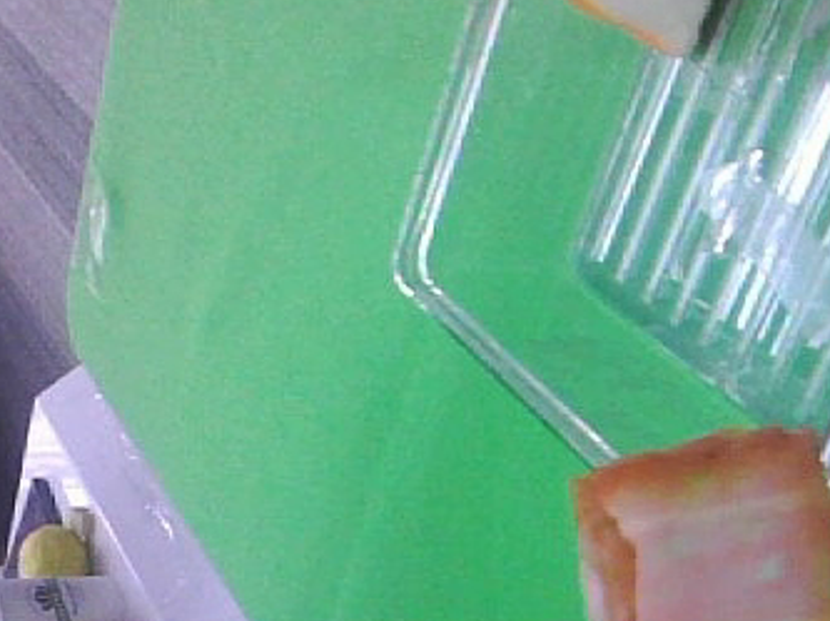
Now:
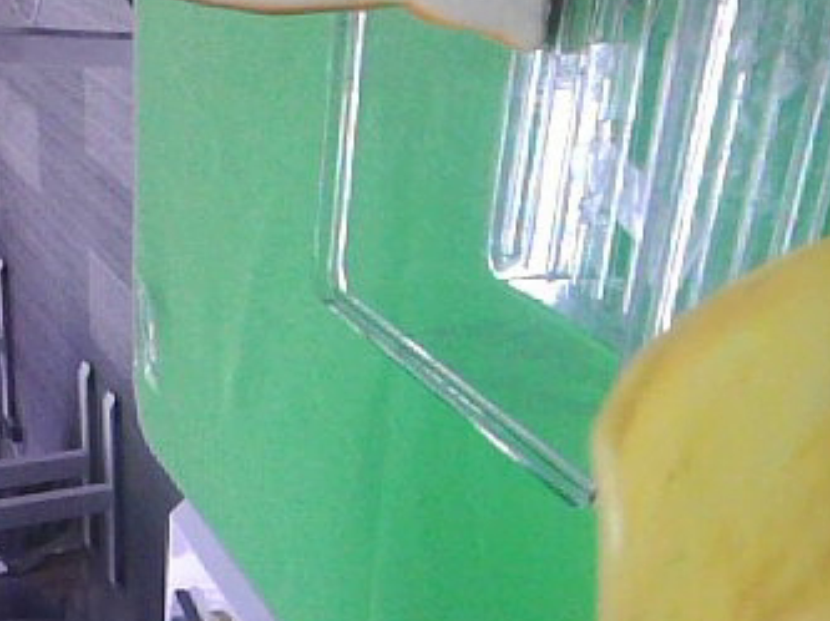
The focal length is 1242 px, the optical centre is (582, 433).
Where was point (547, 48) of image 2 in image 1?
[693, 57]
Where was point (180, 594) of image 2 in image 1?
[38, 483]
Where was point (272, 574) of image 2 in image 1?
[223, 522]
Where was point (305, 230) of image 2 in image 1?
[331, 172]
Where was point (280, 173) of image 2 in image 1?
[308, 103]
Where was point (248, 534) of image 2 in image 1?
[197, 474]
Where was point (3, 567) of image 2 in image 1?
out of view
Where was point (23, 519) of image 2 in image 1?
out of view
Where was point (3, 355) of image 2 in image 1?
out of view
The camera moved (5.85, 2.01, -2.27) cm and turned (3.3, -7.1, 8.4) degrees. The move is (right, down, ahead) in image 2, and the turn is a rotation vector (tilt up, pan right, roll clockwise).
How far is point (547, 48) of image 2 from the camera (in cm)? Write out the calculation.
Same point in image 1: (693, 57)
Lens distortion: small
With the camera's turn undone = (693, 57) rotated by (-3.3, 7.1, -8.4) degrees = (796, 105)
Shift in x = 796 - 547 = 249 px
Pixels from centre = 796 - 582 = 214 px
Depth = (focal length * move right - pixels from centre * move ahead) / shift = (1242 * 5.85 - 214 * (-2.27)) / 249 = (7265.7 - (-485.78)) / 249 = 7751.48 / 249 = 31.1 cm
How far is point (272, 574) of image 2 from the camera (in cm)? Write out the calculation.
Same point in image 1: (223, 522)
Lens distortion: small
With the camera's turn undone = (223, 522) rotated by (-3.3, 7.1, -8.4) degrees = (404, 630)
Shift in x = 404 - 272 = 132 px
Pixels from centre = 404 - 582 = -178 px
Depth = (focal length * move right - pixels from centre * move ahead) / shift = (1242 * 5.85 - (-178) * (-2.27)) / 132 = (7265.7 - 404.06) / 132 = 6861.64 / 132 = 52.0 cm
